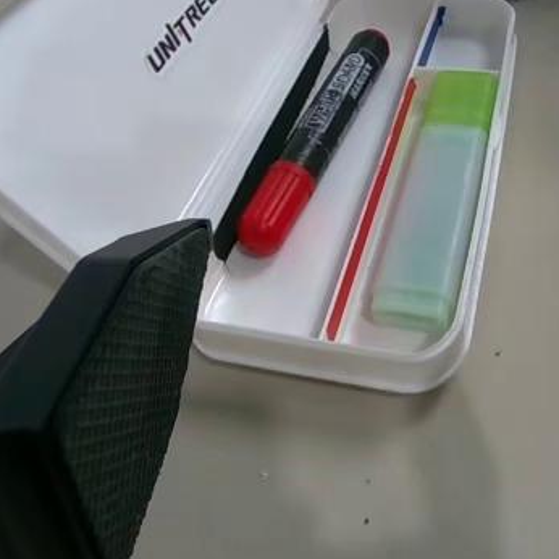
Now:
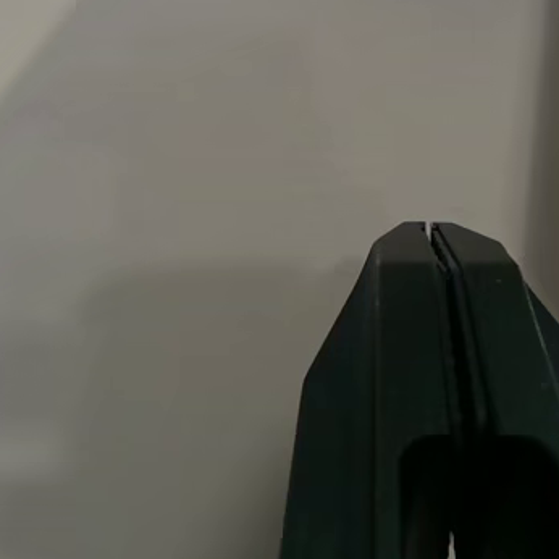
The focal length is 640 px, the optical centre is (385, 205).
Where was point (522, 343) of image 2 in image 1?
on the gripper
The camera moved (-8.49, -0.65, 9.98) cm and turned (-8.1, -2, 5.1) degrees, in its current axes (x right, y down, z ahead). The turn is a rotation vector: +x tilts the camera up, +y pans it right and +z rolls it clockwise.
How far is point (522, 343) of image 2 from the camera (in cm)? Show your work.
Same point in image 1: it moves with the camera, so can't triangulate
Depth by eye ~ 6.5 cm
